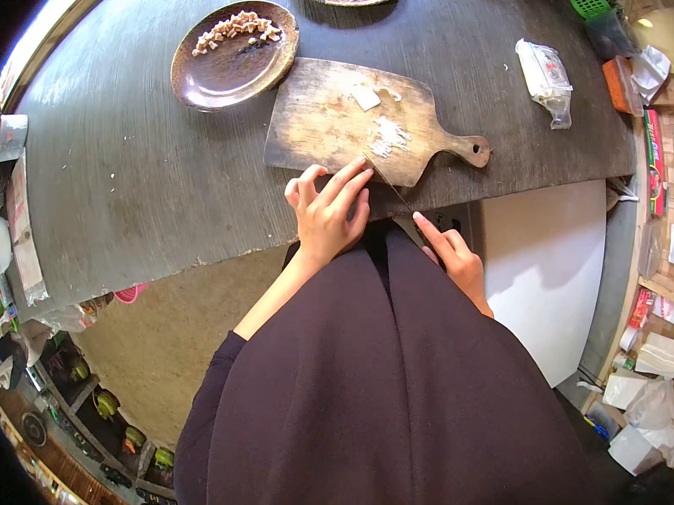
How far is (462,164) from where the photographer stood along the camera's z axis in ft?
1.136

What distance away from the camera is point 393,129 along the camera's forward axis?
318 millimetres

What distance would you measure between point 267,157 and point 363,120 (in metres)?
0.135

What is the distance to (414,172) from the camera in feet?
1.093

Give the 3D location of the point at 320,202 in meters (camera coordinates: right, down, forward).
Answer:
(-0.019, -0.058, 0.301)

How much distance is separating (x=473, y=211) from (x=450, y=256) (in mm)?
275

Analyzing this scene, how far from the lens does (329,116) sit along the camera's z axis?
0.309m

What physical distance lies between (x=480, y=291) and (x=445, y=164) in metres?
0.190

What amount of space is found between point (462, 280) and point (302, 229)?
0.698 feet

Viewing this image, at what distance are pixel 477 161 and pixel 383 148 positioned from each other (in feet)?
0.484

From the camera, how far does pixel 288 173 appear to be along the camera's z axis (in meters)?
0.342

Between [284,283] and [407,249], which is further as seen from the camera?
[284,283]

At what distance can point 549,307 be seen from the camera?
1.774 feet

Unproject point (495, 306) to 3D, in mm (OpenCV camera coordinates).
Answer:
(373, 130, 529)

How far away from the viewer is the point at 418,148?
325 mm

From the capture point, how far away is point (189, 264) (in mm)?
370

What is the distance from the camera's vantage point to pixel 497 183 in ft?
1.176

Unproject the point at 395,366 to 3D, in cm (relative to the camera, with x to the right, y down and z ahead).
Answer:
(3.9, 7.9, 16.6)

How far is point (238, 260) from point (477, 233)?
1201 mm
